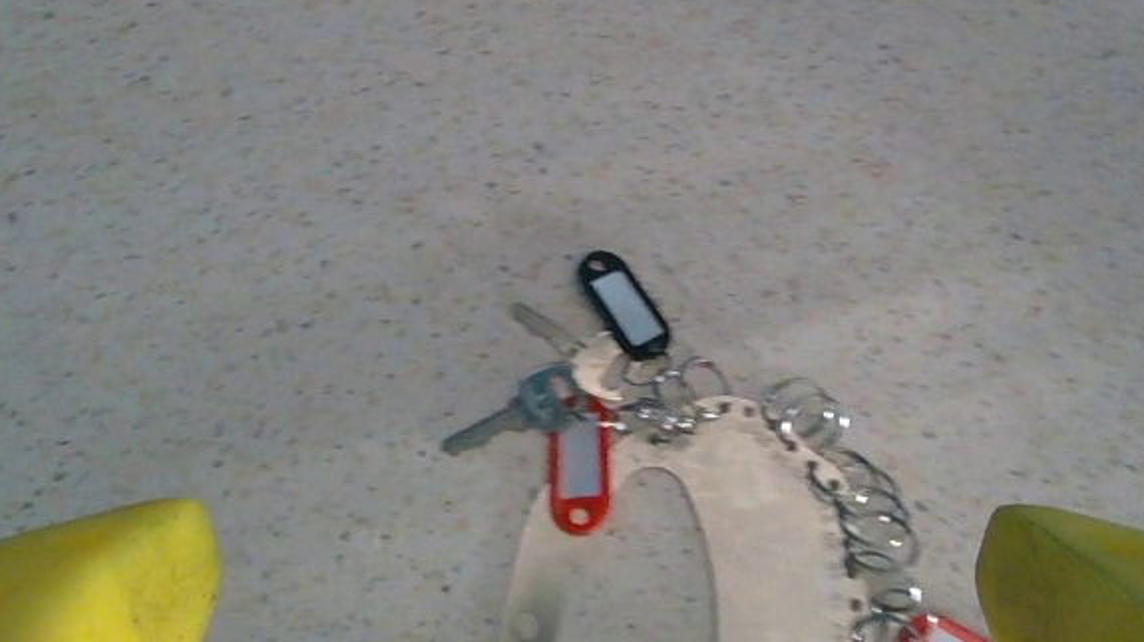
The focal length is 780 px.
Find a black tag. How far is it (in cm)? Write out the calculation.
Location: (625, 305)
Edge pixels: (586, 255), (660, 356)
Size in pixels = sqrt((660 - 586)^2 + (356 - 255)^2) = 125 px
Real size ≈ 4.8 cm
Distance from the camera = focal length * real size / size in pixels = 780 * 4.8 / 125 = 30.0 cm
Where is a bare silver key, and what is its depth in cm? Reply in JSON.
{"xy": [506, 418], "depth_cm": 27.9}
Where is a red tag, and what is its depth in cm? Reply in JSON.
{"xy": [581, 472], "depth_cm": 27.0}
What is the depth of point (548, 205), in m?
0.317
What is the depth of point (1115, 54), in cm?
36.5
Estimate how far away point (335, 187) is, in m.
0.317
